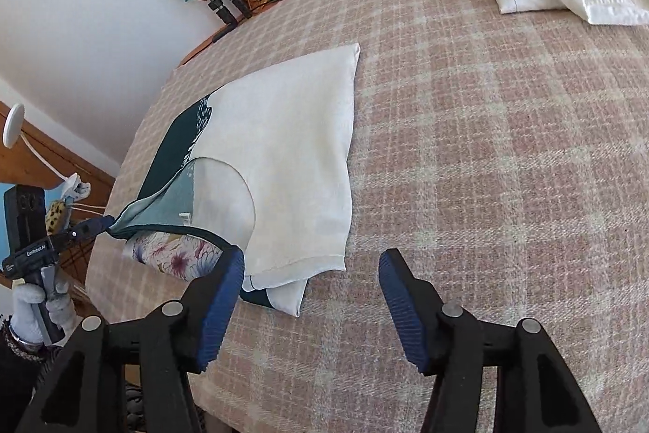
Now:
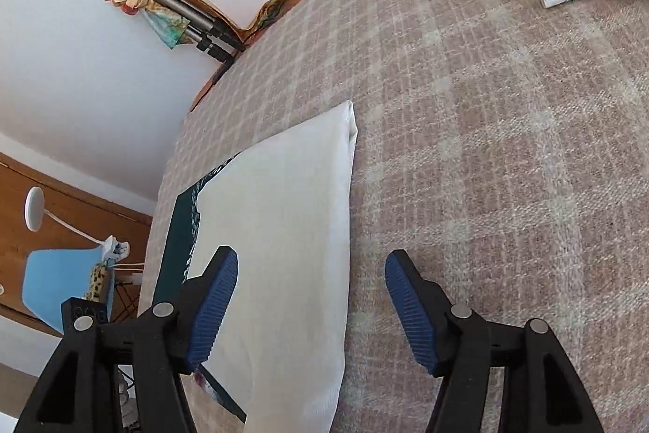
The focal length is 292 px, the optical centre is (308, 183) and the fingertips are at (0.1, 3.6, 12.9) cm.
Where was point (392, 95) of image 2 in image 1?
[386, 49]
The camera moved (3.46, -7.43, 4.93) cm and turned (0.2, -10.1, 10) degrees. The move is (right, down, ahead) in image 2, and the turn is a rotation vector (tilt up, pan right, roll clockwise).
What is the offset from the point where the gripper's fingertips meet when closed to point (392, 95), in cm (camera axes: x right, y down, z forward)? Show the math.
Same point in image 1: (386, 49)
Lens distortion: too large to triangulate
Depth ≈ 15.9 cm
Right of the camera ≈ 4.9 cm
Down from the camera ≈ -5.1 cm
From the fingertips = (right, down, depth) − fingertips = (4.9, -5.1, 15.9) − (0.1, 3.6, 12.9) = (4.8, -8.7, 3.0) cm
Between the fingers? no
